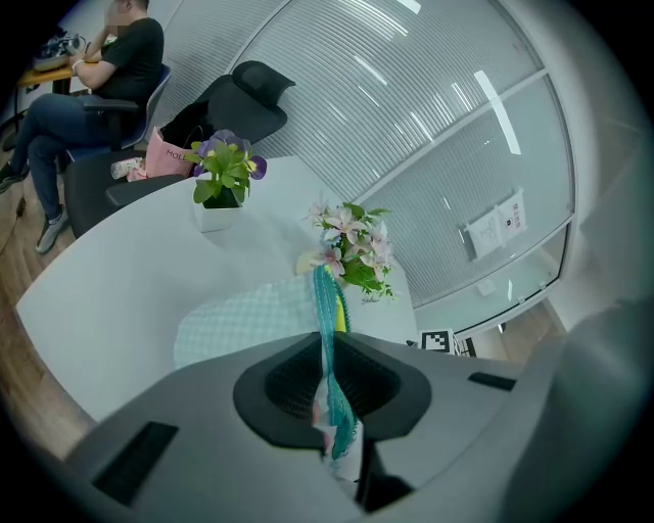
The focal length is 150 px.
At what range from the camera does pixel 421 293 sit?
3.663 feet

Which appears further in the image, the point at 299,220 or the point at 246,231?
the point at 299,220

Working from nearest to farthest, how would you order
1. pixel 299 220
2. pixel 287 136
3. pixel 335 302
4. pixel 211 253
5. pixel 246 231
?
1. pixel 335 302
2. pixel 211 253
3. pixel 246 231
4. pixel 299 220
5. pixel 287 136

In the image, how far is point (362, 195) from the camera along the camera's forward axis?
784 mm

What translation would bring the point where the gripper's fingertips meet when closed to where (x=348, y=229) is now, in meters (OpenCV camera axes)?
(0.031, -0.104, 0.146)

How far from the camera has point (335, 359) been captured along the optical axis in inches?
3.82

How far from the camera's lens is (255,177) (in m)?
0.189

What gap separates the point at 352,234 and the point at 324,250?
2.19 inches

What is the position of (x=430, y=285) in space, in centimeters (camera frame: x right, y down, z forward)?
(81.3, 20.5, 105.3)

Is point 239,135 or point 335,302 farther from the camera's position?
point 239,135

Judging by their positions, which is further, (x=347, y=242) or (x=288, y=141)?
(x=288, y=141)

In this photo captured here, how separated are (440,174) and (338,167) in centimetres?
53.8

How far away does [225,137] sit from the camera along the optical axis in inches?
6.04

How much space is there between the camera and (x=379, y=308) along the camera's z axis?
1.669 ft

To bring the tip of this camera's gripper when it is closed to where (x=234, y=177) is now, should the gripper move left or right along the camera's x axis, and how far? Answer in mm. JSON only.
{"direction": "left", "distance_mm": 127}

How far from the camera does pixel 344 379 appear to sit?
88 mm

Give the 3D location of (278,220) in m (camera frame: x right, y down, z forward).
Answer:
(-0.119, -0.098, 0.373)

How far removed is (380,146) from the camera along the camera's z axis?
626 mm

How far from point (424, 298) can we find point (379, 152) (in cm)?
114.3

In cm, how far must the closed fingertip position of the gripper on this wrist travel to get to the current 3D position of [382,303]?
49.2

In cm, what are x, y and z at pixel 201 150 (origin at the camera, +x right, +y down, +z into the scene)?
(-15.8, -13.9, 14.0)

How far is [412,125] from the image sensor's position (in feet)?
1.730

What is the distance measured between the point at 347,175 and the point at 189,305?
0.821 metres

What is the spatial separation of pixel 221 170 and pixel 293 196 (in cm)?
33.6

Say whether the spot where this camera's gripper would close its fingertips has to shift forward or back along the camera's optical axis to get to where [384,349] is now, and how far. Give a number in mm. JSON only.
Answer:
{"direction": "back", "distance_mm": 35}

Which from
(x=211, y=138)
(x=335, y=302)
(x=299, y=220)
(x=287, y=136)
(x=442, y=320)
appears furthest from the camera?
(x=442, y=320)

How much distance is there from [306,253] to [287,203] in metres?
0.199
